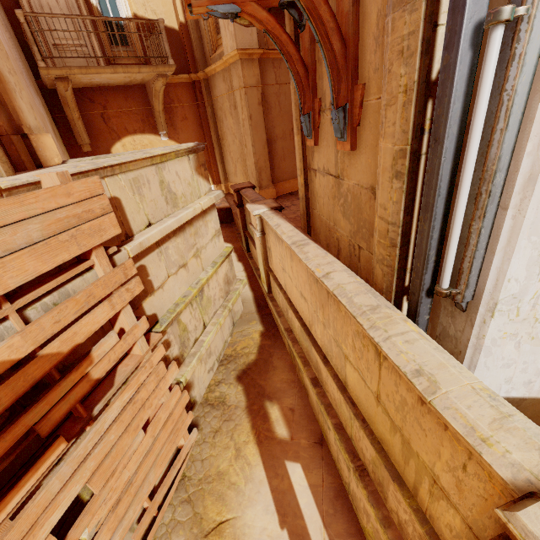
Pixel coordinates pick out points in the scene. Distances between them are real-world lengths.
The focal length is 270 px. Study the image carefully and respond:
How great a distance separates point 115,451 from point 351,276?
10.1 ft

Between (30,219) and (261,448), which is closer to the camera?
(30,219)

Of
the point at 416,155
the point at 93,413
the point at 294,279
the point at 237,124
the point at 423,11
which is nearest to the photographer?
the point at 423,11

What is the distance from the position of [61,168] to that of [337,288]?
9.54 ft

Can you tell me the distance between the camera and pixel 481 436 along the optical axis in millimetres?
1240

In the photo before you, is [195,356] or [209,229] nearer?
[195,356]

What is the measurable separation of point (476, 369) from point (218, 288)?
439cm

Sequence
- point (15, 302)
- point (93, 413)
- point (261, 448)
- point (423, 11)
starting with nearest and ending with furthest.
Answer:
point (423, 11) → point (15, 302) → point (93, 413) → point (261, 448)

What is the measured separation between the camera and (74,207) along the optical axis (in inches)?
94.7

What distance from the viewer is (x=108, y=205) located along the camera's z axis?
2.74 meters

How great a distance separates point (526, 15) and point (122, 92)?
11.6m

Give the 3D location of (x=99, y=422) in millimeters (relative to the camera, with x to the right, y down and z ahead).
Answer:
(-1686, 1510, 2678)

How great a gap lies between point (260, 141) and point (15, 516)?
9.87 m

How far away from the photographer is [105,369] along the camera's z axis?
8.97 feet

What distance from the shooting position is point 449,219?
6.38 ft

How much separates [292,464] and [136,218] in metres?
4.13

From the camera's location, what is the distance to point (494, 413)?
4.31 feet

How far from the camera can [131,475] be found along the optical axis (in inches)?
121

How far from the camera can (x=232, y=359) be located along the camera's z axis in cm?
566

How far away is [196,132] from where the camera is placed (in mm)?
11281

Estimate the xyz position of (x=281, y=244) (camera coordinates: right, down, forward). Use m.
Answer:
(0.17, -0.39, 4.07)

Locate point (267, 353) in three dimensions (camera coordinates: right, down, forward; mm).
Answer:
(-44, 1754, 5641)

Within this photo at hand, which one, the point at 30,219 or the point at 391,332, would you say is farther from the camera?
the point at 30,219
